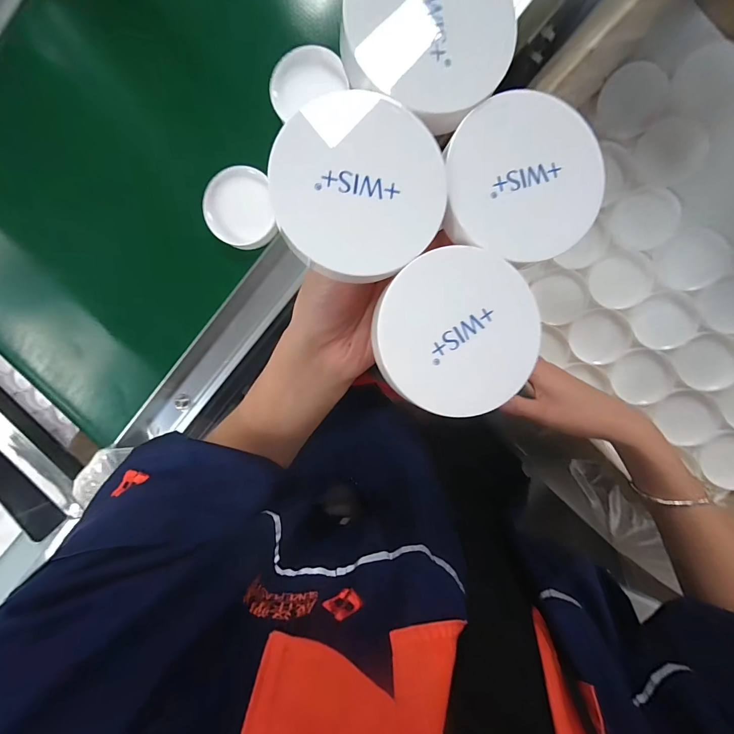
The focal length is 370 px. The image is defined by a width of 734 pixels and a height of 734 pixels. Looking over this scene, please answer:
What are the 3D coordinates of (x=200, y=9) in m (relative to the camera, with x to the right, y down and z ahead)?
(-0.246, -0.530, 0.543)

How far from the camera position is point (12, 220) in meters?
0.455

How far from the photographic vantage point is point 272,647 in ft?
0.528

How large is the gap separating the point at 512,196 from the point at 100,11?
64.0cm

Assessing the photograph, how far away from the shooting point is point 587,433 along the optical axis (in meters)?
0.332

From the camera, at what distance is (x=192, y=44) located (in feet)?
1.837

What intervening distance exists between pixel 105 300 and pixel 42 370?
13.9 centimetres

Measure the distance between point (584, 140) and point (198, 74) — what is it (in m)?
0.654

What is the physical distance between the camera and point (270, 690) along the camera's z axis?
0.468 ft

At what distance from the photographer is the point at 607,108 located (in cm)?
45.4

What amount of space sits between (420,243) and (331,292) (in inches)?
2.02

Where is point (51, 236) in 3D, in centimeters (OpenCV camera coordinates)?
(-41.1, -17.0, 47.7)

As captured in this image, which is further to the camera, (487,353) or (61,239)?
(61,239)

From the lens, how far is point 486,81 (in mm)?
164

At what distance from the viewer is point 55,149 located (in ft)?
1.563

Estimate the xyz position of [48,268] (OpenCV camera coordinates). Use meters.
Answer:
(-0.404, -0.125, 0.464)

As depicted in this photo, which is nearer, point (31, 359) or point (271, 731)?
point (271, 731)

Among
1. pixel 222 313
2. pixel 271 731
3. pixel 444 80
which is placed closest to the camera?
pixel 271 731

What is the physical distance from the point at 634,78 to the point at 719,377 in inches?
15.76

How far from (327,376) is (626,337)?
1.553ft

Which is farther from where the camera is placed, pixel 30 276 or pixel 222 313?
pixel 30 276

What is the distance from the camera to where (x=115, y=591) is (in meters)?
0.164

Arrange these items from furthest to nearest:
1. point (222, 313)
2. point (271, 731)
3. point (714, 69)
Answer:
point (714, 69)
point (222, 313)
point (271, 731)
